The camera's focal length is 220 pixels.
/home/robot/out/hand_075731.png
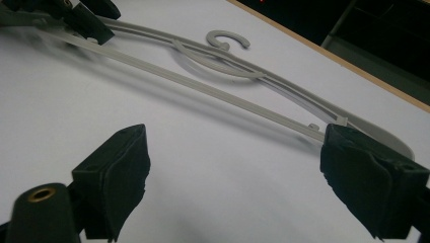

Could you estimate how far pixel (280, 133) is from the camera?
0.22 m

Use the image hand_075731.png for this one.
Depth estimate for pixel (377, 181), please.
0.07 m

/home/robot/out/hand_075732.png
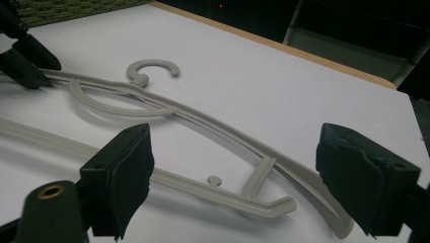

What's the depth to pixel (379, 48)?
1.42 m

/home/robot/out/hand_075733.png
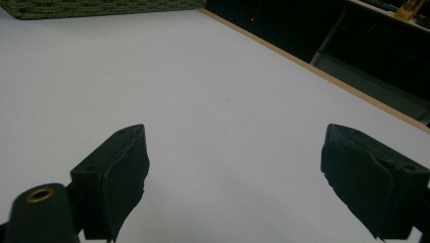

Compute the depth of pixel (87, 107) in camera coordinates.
0.20 m

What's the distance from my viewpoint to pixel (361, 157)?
0.07 m

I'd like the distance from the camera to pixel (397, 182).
0.06 m

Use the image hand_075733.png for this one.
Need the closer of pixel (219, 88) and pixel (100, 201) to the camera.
Pixel (100, 201)

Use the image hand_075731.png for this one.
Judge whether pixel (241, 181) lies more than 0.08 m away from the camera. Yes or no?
Yes

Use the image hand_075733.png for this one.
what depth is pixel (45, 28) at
0.28 m

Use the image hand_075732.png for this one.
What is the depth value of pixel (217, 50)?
0.37 m

